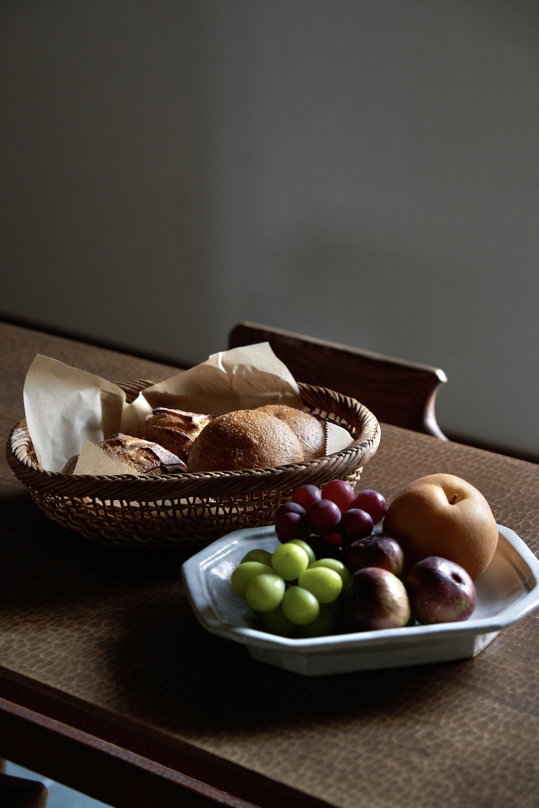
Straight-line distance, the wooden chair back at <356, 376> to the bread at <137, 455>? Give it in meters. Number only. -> 0.470
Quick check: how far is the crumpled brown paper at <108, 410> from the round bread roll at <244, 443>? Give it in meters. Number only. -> 0.212
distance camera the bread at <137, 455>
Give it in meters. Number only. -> 1.006
